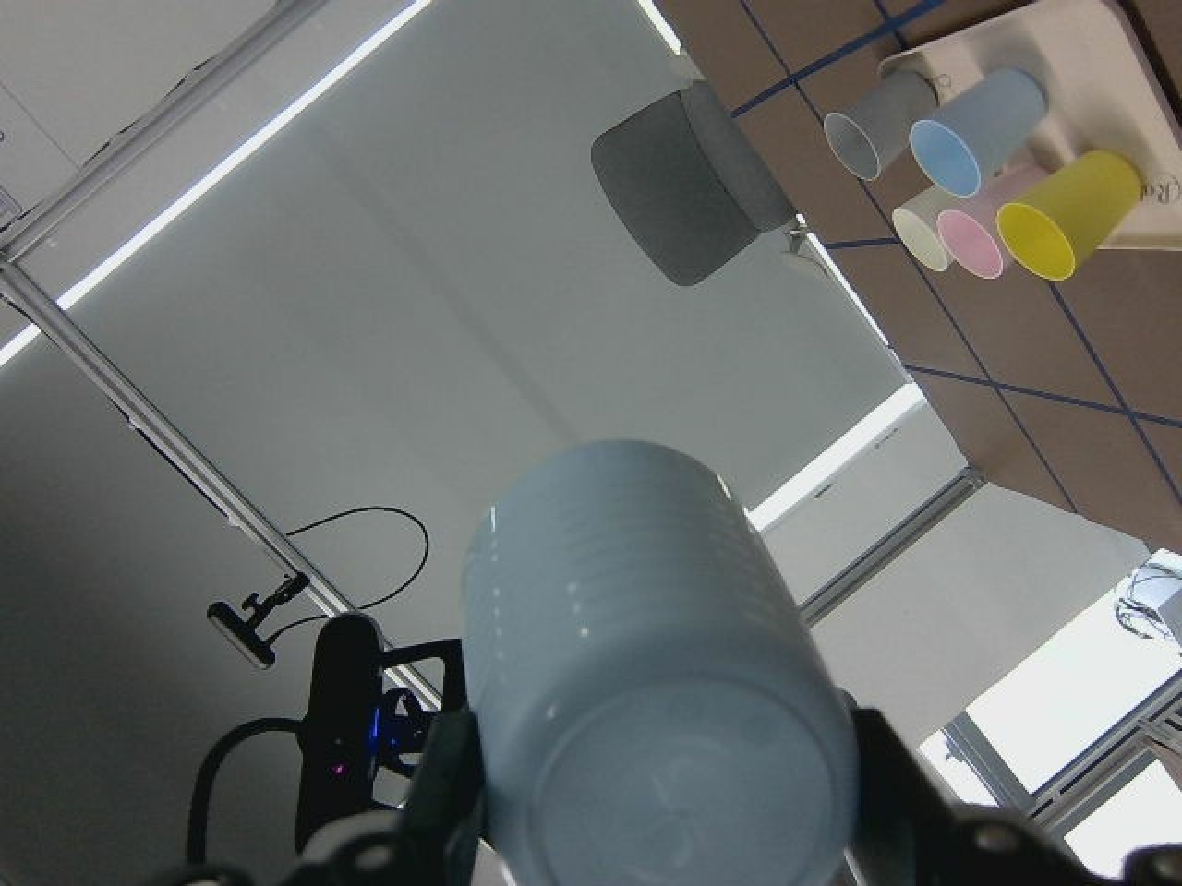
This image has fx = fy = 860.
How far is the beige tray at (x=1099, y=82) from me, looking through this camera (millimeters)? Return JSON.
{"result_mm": 626}
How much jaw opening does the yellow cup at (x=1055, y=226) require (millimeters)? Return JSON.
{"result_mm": 64}
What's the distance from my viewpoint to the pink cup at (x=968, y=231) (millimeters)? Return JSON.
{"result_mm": 762}
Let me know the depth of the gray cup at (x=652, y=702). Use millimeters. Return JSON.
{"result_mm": 128}
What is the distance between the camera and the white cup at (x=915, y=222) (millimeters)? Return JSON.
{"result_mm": 830}
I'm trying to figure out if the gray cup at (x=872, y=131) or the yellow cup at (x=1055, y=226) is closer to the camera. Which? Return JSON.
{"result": "yellow cup"}
